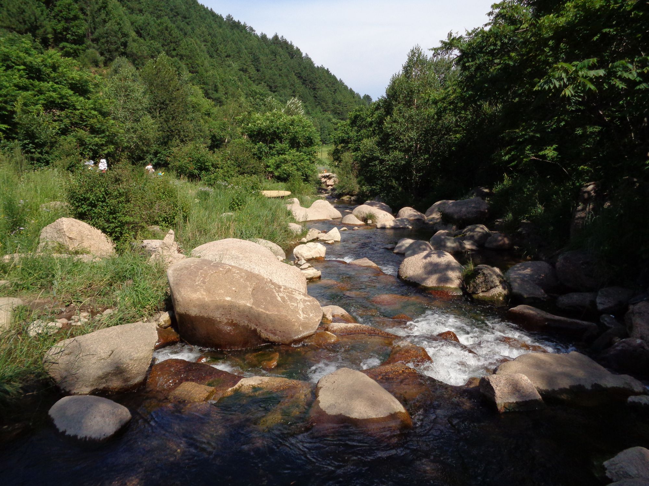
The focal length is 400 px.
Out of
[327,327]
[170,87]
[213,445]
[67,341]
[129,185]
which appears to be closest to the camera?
[213,445]

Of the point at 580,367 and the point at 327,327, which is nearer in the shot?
the point at 580,367

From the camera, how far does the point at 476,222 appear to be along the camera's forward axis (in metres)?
17.2

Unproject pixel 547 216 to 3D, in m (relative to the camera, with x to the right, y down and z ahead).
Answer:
(7.11, -0.85, 12.71)

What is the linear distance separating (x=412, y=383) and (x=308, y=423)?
5.80 feet

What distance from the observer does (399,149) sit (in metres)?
25.0

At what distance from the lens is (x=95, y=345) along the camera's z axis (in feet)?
17.5

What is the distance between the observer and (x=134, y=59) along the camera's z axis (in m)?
55.3

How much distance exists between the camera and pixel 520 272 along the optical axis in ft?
32.5

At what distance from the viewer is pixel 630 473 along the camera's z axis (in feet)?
12.5

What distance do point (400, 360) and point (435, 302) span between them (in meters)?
3.29

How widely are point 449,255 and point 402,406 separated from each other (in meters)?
6.88

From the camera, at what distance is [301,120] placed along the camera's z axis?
102ft

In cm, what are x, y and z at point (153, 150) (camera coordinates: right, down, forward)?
(-1098, -593, 2562)

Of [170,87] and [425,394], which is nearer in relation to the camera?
[425,394]

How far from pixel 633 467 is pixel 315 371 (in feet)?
12.6

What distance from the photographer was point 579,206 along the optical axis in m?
11.3

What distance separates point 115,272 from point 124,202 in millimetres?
2373

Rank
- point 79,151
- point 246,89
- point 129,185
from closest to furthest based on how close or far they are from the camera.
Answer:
point 129,185
point 79,151
point 246,89

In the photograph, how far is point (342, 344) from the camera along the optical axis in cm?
703

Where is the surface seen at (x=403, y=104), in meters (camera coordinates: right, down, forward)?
(5.23, -9.19, 26.41)

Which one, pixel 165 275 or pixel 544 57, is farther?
pixel 544 57

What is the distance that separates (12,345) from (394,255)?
10.9 m
